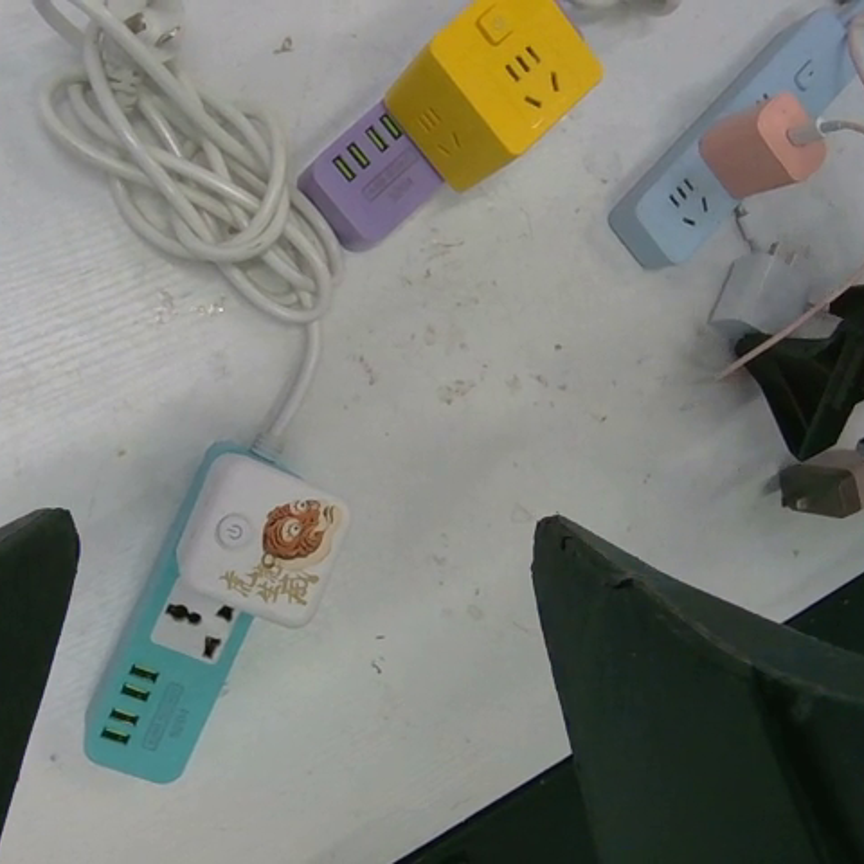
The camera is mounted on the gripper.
When the light blue power strip at pixel (674,207) and the teal power strip at pixel (182,639) are compared, the object farther from the robot's fingertips is the light blue power strip.
In the image, the sideways direction away from the white adapter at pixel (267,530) for the gripper is right.
Sliding the light blue power strip at pixel (674,207) over to the white adapter would move it in the image in this vertical direction: down.
